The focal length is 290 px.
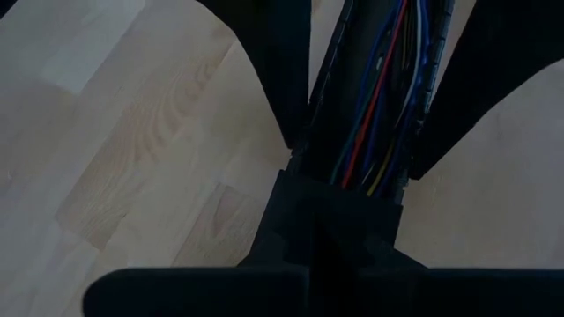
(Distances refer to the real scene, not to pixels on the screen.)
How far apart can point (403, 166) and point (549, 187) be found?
8.7 centimetres

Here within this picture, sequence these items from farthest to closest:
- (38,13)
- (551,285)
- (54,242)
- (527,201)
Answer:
(38,13) → (54,242) → (527,201) → (551,285)

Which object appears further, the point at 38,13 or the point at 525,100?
the point at 38,13

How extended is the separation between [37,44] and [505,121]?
303 mm

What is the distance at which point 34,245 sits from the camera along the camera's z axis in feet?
0.556

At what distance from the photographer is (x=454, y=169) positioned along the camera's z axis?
14.8cm

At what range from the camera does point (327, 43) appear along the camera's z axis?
0.171 metres

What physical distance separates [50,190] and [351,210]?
183mm

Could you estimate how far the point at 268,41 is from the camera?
0.281 feet

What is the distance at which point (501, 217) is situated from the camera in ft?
0.456

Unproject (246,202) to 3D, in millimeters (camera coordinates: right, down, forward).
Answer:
(-20, 23, 158)

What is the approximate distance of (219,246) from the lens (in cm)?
15.5

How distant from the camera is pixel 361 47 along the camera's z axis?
0.121m

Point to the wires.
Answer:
[366, 163]

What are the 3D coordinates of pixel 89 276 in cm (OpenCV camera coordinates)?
(-11.0, 6.6, 16.1)

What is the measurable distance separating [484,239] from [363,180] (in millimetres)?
76

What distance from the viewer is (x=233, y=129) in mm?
169

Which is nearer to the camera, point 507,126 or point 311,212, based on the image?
point 311,212
